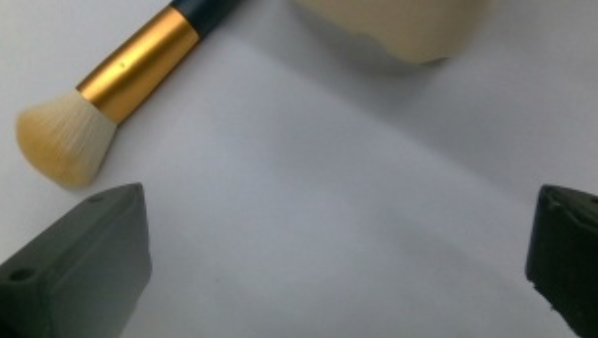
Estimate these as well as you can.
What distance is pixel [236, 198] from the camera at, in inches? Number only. 6
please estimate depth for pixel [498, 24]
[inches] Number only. 6
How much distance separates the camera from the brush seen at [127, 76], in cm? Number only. 15
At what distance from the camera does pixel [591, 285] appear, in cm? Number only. 8
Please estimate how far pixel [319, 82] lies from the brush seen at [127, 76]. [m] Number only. 0.07
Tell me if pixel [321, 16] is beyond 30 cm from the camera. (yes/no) no
